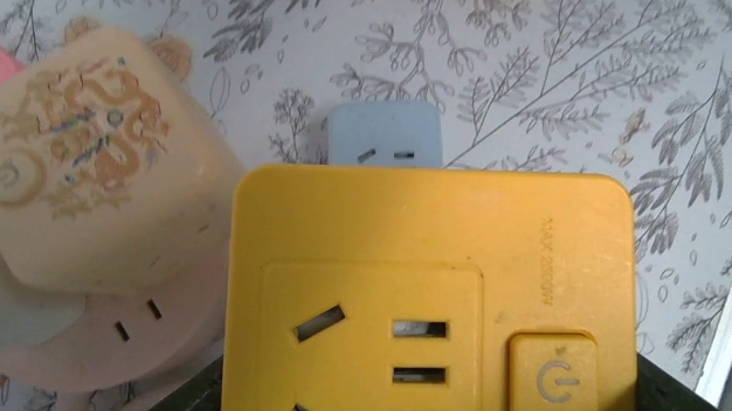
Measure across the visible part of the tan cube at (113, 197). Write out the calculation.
Real size ≈ 7.5 cm
Endpoints: (36, 64), (163, 281)
Apparent size = √((163 - 36)² + (281 - 64)²) = 251 px
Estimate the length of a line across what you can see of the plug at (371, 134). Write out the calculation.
Real size ≈ 4.3 cm
Endpoints: (329, 134), (440, 134)
Apparent size = 440 - 329 = 111 px
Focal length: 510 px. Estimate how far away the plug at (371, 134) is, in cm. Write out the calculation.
Depth = focal length × real size / apparent size = 510 × 4.3 / 111 = 19.8 cm
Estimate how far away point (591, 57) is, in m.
0.24
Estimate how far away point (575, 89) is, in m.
0.23
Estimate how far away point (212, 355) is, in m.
0.20
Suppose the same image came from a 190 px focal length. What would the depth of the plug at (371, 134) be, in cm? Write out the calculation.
Depth = focal length × real size / apparent size = 190 × 4.3 / 111 = 7.4 cm
